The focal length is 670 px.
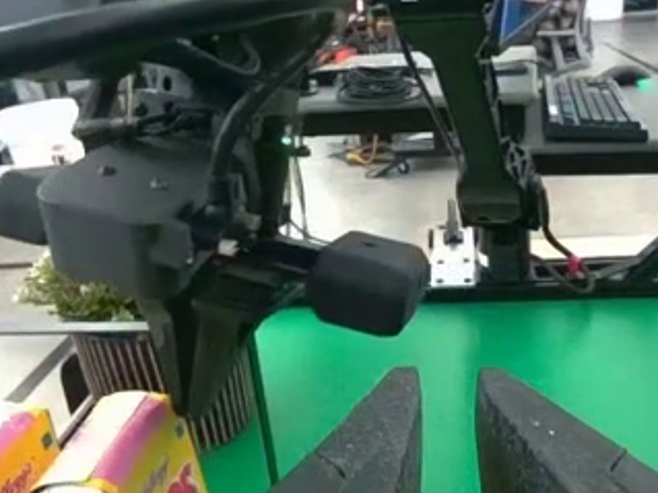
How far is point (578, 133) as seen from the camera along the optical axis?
3.464 feet

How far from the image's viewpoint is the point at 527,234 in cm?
70.9

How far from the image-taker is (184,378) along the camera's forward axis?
306mm

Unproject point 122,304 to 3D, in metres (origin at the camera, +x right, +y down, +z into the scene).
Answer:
(-0.140, 0.040, 0.469)

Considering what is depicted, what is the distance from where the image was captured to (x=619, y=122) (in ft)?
3.448

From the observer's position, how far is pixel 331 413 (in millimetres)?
564

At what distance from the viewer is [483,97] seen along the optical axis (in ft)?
1.786

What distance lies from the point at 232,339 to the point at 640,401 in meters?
0.387

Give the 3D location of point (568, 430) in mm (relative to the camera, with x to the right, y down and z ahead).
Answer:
(29, 22, 78)

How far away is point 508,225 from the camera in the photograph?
0.697 metres

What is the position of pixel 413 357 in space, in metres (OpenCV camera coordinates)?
(0.081, 0.106, 0.627)

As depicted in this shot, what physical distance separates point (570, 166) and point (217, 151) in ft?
3.097

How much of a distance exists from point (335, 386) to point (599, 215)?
2.634 meters

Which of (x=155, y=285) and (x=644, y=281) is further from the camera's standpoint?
(x=644, y=281)

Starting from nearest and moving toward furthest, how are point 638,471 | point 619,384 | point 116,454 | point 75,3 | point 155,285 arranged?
point 638,471 < point 75,3 < point 155,285 < point 116,454 < point 619,384

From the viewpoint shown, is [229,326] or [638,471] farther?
[229,326]

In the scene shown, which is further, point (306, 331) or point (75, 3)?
point (306, 331)

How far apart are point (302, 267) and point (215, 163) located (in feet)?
0.230

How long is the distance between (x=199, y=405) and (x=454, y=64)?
33.6cm

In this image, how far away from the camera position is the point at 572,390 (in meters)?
0.548

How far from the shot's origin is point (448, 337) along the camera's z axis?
65.6 cm

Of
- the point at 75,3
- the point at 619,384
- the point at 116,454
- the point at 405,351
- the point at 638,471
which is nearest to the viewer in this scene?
the point at 638,471
